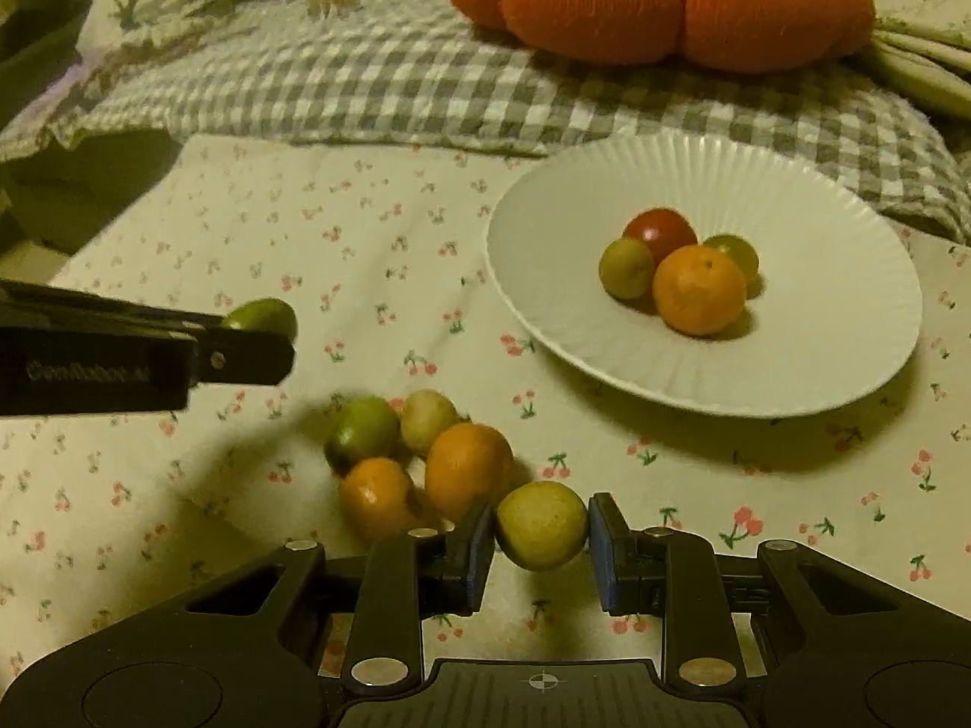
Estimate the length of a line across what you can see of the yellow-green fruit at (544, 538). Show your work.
Real size ≈ 2.2 cm
Edge pixels: (537, 481), (548, 570)
Size in the image = sqrt((548 - 537)^2 + (570 - 481)^2) = 90 px
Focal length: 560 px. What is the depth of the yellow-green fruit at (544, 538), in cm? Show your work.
Depth = focal length * real size / size in the image = 560 * 2.2 / 90 = 13.7 cm
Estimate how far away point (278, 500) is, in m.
0.210
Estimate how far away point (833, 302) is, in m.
0.249
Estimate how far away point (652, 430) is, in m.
0.226
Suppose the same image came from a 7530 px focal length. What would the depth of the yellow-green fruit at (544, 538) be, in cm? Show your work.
Depth = focal length * real size / size in the image = 7530 * 2.2 / 90 = 184.1 cm
